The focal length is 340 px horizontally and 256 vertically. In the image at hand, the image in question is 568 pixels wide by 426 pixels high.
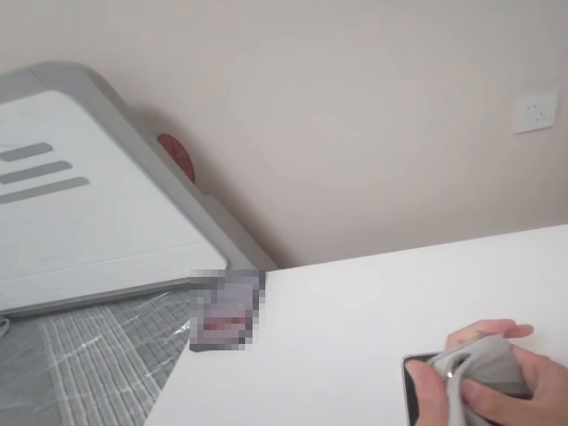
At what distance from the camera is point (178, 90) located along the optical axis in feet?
3.13

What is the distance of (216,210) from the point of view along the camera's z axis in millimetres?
815

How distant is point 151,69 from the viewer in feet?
3.17

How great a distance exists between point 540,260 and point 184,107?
0.90 metres

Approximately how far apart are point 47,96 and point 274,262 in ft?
1.97

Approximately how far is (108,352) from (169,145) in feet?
1.97

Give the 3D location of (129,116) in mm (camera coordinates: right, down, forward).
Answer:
(-242, -207, 688)

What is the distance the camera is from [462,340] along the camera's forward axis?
196mm

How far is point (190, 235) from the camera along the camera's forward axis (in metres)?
0.83

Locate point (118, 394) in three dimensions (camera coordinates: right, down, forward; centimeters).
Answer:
(-29.6, 44.3, 66.8)

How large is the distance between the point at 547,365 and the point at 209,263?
76.7 centimetres

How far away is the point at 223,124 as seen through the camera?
0.95 metres

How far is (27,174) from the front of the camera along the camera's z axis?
0.78 meters

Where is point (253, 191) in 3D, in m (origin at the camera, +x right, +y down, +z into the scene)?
(-0.071, -0.070, 0.952)

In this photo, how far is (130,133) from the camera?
69.3 cm

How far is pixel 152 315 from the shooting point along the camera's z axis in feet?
2.86

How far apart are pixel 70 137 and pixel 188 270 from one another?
15.96 inches
